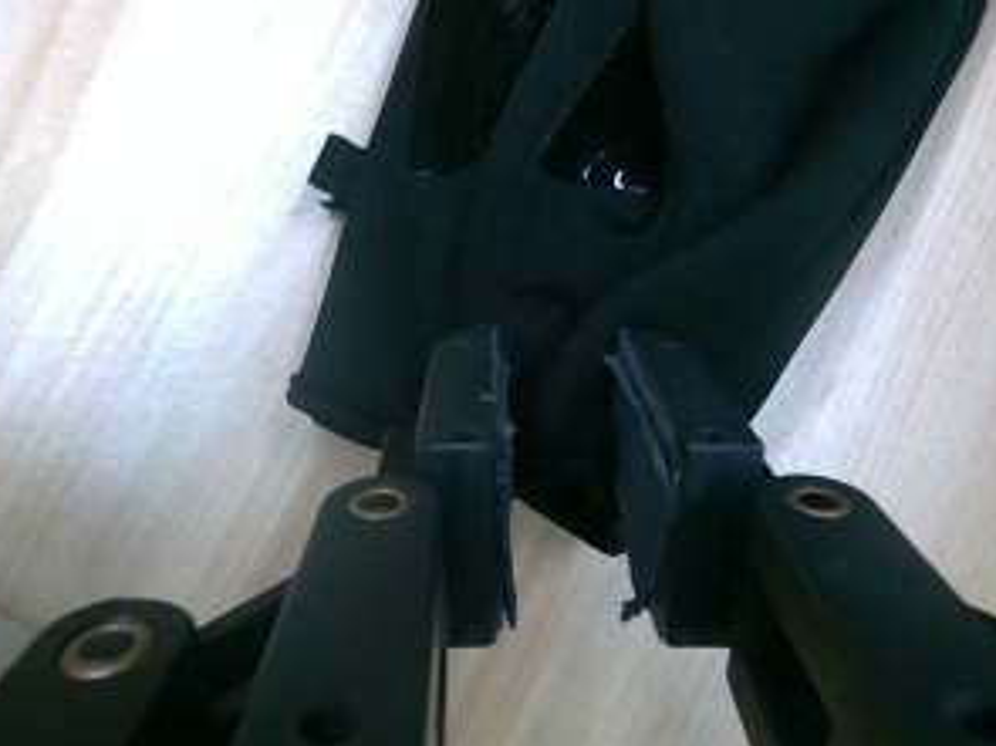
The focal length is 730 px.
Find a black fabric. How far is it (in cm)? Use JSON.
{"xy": [687, 241], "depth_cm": 12.1}
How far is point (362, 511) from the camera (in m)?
0.075
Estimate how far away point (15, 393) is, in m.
0.134
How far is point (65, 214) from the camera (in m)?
0.139
